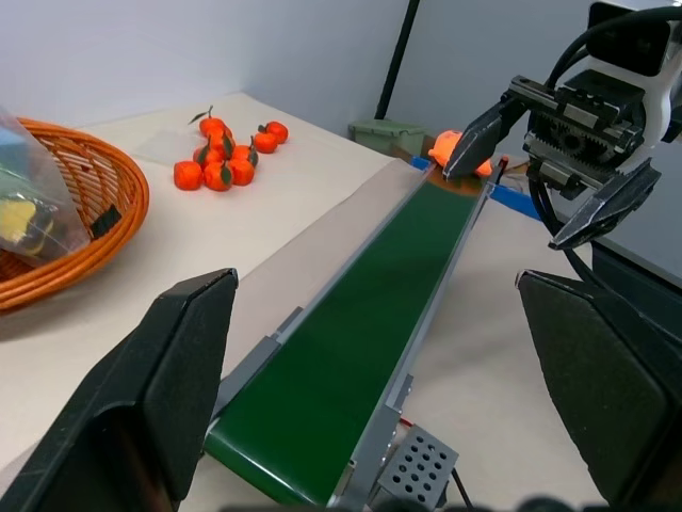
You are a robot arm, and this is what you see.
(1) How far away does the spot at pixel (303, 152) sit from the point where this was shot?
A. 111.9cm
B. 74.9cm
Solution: B.
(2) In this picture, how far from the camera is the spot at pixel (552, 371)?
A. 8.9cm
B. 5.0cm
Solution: A.
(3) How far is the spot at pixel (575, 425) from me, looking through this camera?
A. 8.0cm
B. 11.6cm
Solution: A.
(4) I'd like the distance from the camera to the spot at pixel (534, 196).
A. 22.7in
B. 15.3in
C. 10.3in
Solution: C.
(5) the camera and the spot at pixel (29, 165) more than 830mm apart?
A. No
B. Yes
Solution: A.
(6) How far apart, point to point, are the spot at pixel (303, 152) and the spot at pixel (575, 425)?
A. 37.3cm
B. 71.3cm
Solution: B.
